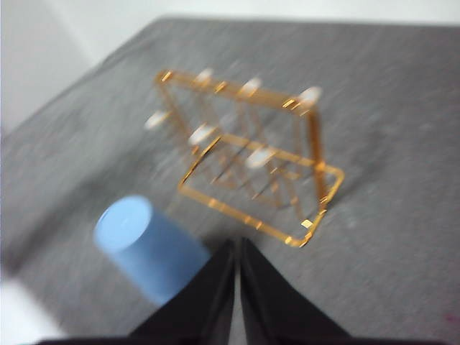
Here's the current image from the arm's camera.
### If the end effector travels 40 centimeters straight along where it's pointed, does it stop short of the cupholder at (316, 151)? (yes/no)
No

### My fingers vs the cupholder at (316, 151): how far apart, left to right in cm? Leave out the unit. Positive means left.
-8.5

